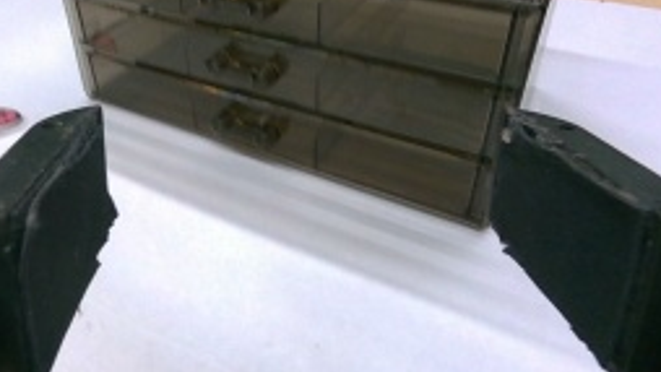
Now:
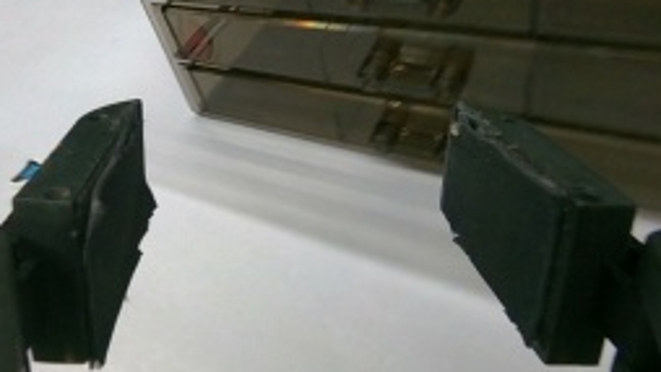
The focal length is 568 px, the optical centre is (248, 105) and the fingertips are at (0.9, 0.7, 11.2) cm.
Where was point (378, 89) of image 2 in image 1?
[220, 82]
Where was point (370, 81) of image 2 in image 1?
[213, 71]
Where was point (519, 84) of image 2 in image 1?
[311, 84]
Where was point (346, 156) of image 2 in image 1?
[193, 138]
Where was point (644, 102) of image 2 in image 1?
[388, 105]
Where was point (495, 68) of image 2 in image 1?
[296, 70]
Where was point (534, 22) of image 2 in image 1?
[320, 35]
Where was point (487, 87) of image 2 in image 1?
[292, 84]
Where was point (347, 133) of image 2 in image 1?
[199, 121]
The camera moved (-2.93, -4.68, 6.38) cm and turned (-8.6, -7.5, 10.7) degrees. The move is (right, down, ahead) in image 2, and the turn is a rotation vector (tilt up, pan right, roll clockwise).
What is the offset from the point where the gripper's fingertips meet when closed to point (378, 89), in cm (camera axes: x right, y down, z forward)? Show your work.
Same point in image 1: (220, 82)
Lens distortion: small
Without the rotation = (220, 82) rotated by (8.6, 7.5, -10.7) degrees = (282, -6)
Shift in x = 282 - 378 = -96 px
Pixels from centre = 282 - 248 = 34 px
Depth = (focal length · move right - pixels from centre · move ahead) / shift = (568 · (-2.93) - 34 · 6.38) / (-96) = (-1664.24 - 216.92) / (-96) = -1881.16 / (-96) = 19.6 cm
Right of the camera = (x - centre x) · depth / focal length = (378 - 248) · 19.6 / 568 = 4.5 cm
Down from the camera = (y - centre y) · depth / focal length = (89 - 105) · 19.6 / 568 = -0.6 cm
From the fingertips = (right, down, depth) - fingertips = (4.5, -0.6, 19.6) - (0.9, 0.7, 11.2) = (3.6, -1.3, 8.4) cm
Between the fingers? no
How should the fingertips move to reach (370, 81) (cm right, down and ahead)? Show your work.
Same point in image 1: (213, 71)
Lens distortion: small
Without the rotation = (213, 71) rotated by (8.6, 7.5, -10.7) degrees = (273, -15)
Shift in x = 273 - 370 = -97 px
Pixels from centre = 273 - 248 = 25 px
Depth = (focal length · move right - pixels from centre · move ahead) / shift = (568 · (-2.93) - 25 · 6.38) / (-97) = (-1664.24 - 159.5) / (-97) = -1823.74 / (-97) = 18.8 cm
Right of the camera = (x - centre x) · depth / focal length = (370 - 248) · 18.8 / 568 = 4.0 cm
Down from the camera = (y - centre y) · depth / focal length = (81 - 105) · 18.8 / 568 = -0.8 cm
From the fingertips = (right, down, depth) - fingertips = (4.0, -0.8, 18.8) - (0.9, 0.7, 11.2) = (3.1, -1.5, 7.6) cm
Between the fingers? no
